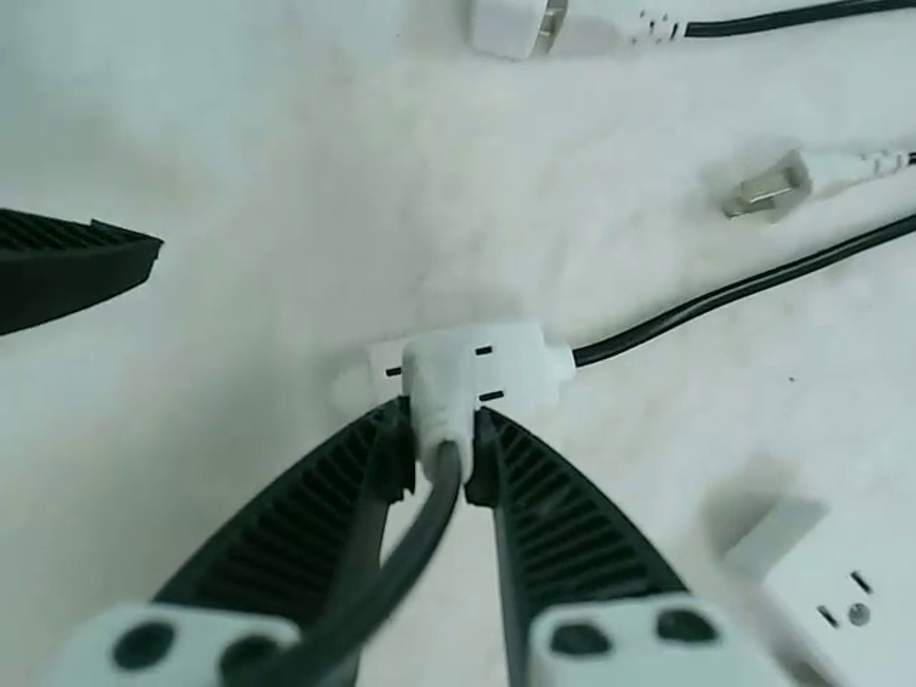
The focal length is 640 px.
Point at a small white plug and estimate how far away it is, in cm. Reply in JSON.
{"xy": [806, 175], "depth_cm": 17.8}
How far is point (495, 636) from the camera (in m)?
0.173
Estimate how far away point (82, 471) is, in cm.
17.9
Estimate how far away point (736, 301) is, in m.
0.189
